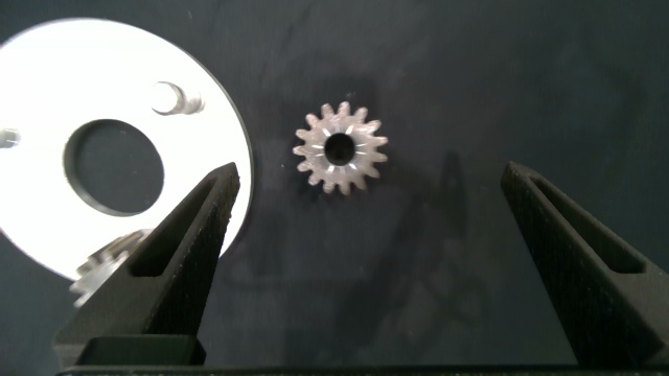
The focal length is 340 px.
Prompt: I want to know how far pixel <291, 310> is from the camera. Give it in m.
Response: 0.203

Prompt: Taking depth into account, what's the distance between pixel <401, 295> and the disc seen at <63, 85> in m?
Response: 0.207

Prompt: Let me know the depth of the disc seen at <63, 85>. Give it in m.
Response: 0.160

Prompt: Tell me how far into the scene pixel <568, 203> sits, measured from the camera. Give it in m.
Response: 0.098

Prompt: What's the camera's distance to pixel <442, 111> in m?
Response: 0.176

